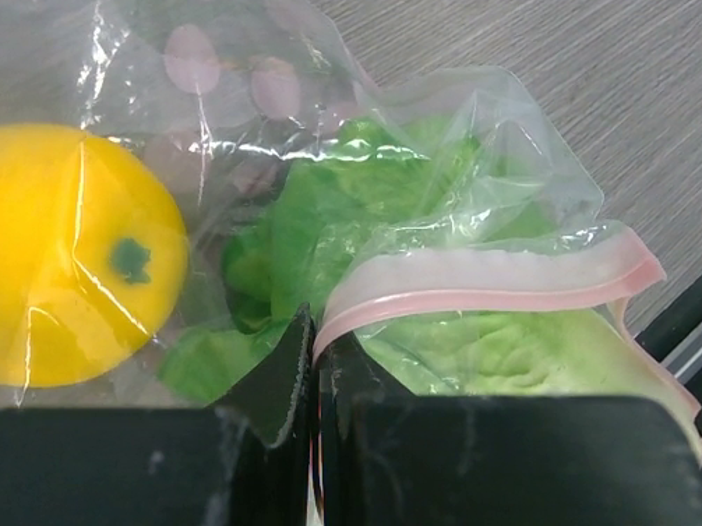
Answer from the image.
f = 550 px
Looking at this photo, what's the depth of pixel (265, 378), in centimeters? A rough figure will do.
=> 10 cm
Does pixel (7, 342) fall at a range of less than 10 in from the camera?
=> yes
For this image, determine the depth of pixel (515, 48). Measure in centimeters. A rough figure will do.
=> 28 cm
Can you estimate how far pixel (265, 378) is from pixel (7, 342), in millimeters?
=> 111 mm
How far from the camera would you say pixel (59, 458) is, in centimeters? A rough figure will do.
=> 3 cm
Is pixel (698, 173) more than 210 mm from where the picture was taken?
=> yes
